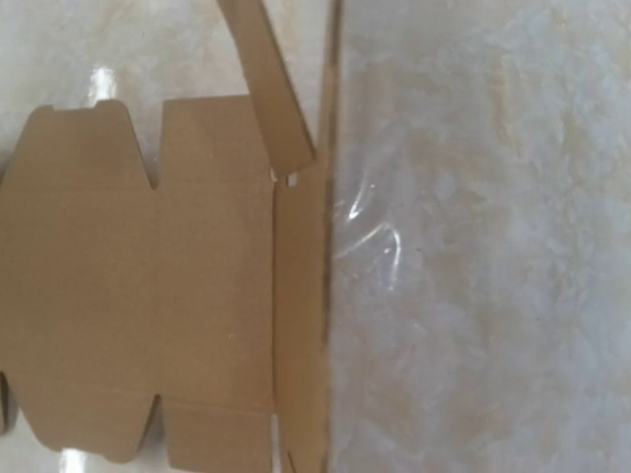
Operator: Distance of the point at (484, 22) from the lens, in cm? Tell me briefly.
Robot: Roughly 32.5 cm from the viewpoint.
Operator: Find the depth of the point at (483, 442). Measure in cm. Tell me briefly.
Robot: Estimated at 27.3 cm.
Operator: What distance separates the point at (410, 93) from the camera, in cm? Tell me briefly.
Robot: 31.2 cm, roughly.
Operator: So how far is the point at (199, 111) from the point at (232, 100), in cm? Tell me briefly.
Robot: That's roughly 1.7 cm.
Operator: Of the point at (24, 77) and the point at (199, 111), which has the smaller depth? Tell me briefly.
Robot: The point at (199, 111) is closer to the camera.
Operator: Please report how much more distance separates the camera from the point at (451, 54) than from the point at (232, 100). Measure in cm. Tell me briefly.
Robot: 9.2 cm more distance.
